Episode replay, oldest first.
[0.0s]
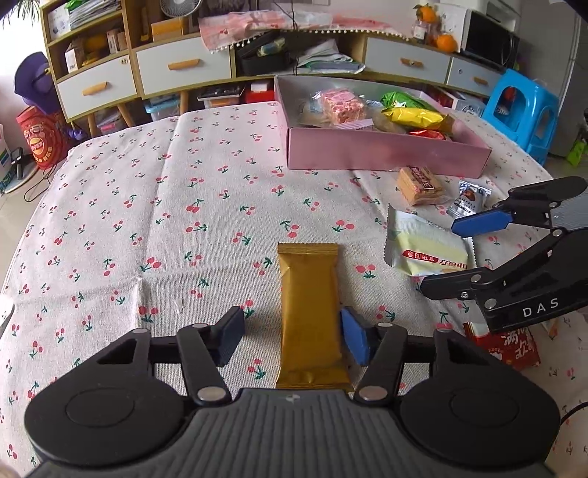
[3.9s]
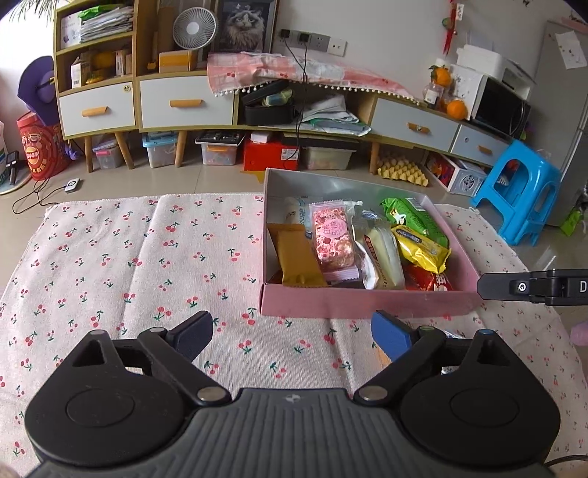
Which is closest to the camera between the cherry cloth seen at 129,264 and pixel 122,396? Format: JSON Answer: {"estimate": "pixel 122,396"}
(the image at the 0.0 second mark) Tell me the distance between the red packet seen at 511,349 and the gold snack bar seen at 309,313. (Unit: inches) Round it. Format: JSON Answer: {"estimate_in": 6}
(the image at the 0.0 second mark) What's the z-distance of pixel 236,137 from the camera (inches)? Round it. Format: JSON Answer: {"estimate_in": 12}
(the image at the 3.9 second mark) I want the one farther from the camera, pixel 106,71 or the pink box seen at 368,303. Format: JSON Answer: {"estimate": "pixel 106,71"}
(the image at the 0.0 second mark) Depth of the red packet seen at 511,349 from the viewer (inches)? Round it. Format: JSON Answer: {"estimate_in": 6}
